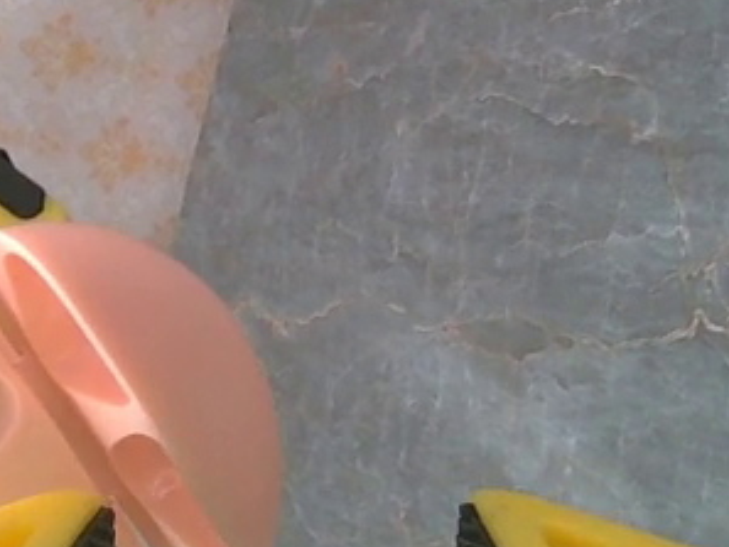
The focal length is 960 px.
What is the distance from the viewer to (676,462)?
0.31m

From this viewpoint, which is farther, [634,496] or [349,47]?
[349,47]

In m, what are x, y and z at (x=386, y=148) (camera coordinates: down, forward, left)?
(-0.062, 0.470, -0.010)

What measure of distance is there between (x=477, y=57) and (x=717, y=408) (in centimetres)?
18.4

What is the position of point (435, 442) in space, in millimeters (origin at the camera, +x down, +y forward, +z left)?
(70, 416, -29)

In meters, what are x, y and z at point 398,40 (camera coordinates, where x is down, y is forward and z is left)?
(-0.116, 0.471, -0.017)

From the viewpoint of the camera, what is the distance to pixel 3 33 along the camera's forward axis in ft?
2.17

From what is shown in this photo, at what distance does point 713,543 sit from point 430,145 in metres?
0.21

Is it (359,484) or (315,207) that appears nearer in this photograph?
(359,484)

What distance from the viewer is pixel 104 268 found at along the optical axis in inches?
3.98

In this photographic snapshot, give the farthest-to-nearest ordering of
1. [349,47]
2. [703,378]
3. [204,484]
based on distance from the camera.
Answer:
[349,47] > [703,378] > [204,484]

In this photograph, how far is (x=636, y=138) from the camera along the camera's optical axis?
0.34m

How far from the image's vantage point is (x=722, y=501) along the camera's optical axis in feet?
0.98

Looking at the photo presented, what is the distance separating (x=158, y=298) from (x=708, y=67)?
0.26 m

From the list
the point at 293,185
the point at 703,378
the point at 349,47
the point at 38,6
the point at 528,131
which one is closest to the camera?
the point at 703,378

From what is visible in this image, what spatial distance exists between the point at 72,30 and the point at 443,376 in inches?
16.84

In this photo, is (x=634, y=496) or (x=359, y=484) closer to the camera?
(x=634, y=496)

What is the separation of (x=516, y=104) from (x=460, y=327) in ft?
0.31

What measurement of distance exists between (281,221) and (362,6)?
134 millimetres

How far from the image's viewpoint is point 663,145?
1.074ft

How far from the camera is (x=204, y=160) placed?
2.179 feet

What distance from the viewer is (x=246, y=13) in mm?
633

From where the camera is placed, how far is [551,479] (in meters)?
0.36
